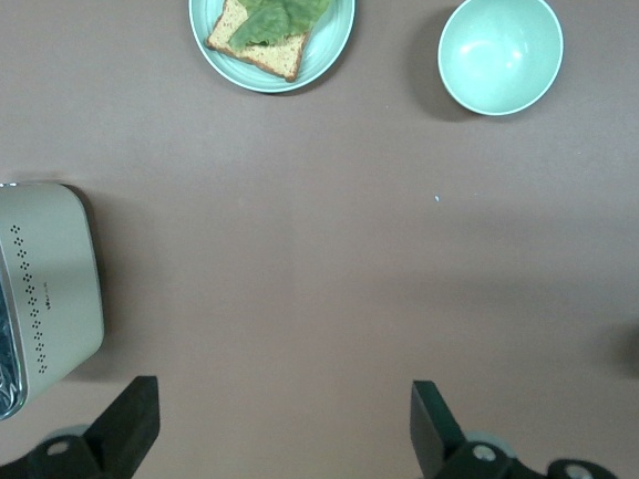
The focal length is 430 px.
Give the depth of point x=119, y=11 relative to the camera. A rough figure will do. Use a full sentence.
Point x=119, y=11 sits 0.54 m from the camera.
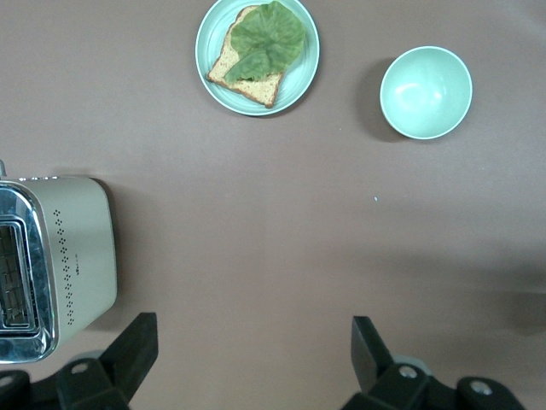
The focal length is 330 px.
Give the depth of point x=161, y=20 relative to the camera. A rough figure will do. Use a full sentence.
Point x=161, y=20 sits 0.55 m from the camera.
